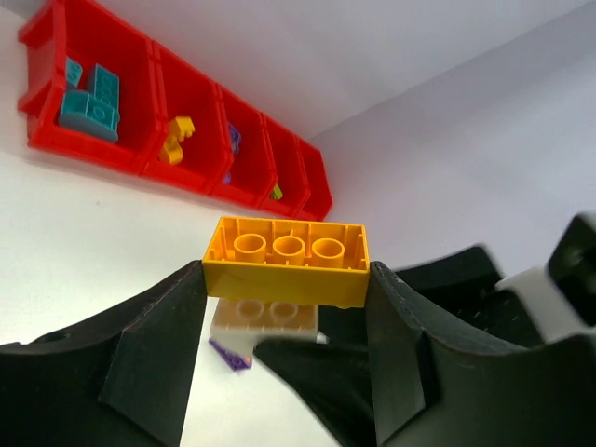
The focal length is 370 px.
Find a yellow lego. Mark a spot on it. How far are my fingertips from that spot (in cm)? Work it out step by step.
Where the fingertips would meet: at (280, 270), depth ≈ 14.9 cm
Yellow lego: at (259, 260), depth ≈ 14.5 cm
Forward = object depth − fingertip depth = 14.5 − 14.9 = -0.4 cm
Right of the fingertips ≈ -0.8 cm
Down from the fingertips ≈ -0.4 cm
Distance = √(forward² + right² + down²) = √((-0.4)² + (-0.8)² + (-0.4)²) = 1.0 cm
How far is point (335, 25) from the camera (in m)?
0.584
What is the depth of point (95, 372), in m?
0.067
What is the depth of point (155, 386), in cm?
9.5
